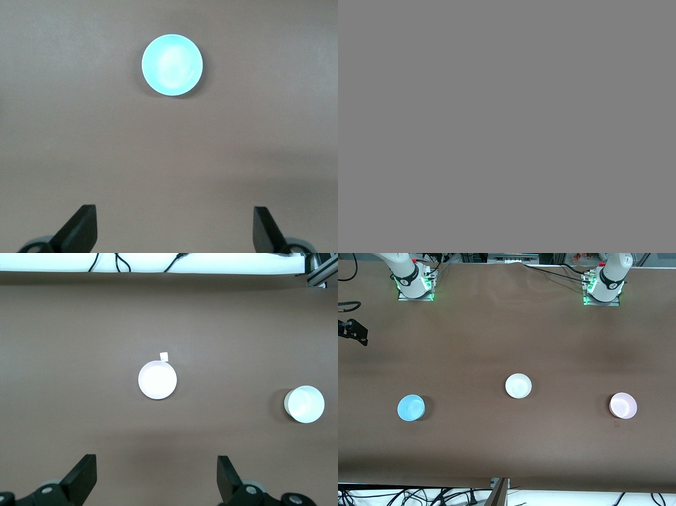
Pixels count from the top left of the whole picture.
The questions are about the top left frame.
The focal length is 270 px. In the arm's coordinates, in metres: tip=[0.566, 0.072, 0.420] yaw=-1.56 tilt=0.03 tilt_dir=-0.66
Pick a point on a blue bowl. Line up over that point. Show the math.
Blue bowl: pixel (172, 65)
Where the gripper would land: (184, 126)
Error right in the picture ≈ -0.023 m
Error up in the picture ≈ 0.131 m
Picture right, in the arm's axes = (cos(yaw), sin(yaw)) = (cos(-1.56), sin(-1.56)) = (0.011, -1.000)
Picture up, in the arm's axes = (-sin(yaw), cos(yaw)) = (1.000, 0.011)
Move = error right · picture right + error up · picture up = -0.023 · (0.011, -1.000) + 0.131 · (1.000, 0.011) = (0.131, 0.024) m
Goal = tip + move = (0.566, 0.072) + (0.131, 0.024) = (0.697, 0.096) m
Distance to move = √(0.131² + 0.024²) = 0.133 m
Already lined up (within 0.02 m)? 0.133 ≥ 0.02, so no
